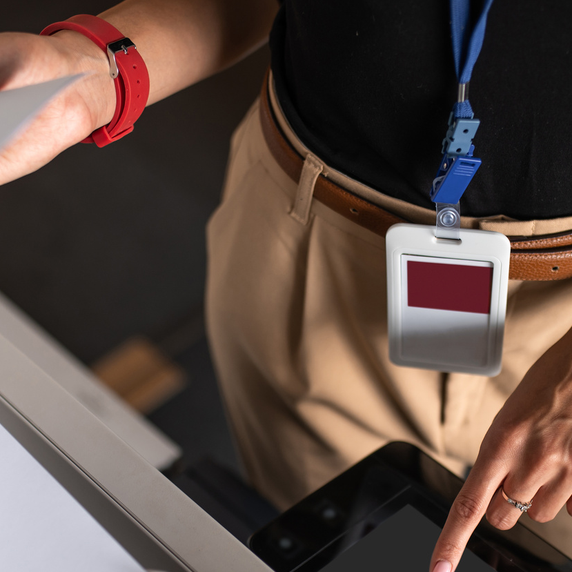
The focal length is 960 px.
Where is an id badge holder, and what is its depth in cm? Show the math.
Pixel: (446, 299)
Edges: (434, 226), (457, 372)
Size in the image = sqrt((457 - 434)**2 + (372 - 226)**2) = 148 px
Real size ~ 9.8 cm
Depth = focal length * real size / size in the image = 960 * 9.8 / 148 = 63.6 cm
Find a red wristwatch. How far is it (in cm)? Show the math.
Pixel: (117, 71)
Edges: (92, 14), (131, 130)
Size in the image = sqrt((131 - 92)**2 + (130 - 14)**2) = 122 px
Real size ~ 7.7 cm
Depth = focal length * real size / size in the image = 960 * 7.7 / 122 = 60.6 cm
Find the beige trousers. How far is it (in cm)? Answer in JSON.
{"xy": [371, 400], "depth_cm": 74.7}
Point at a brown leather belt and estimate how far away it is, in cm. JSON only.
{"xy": [524, 249], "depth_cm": 61.8}
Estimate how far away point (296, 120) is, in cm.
65.5
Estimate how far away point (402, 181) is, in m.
0.634
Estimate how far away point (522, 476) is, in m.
0.554
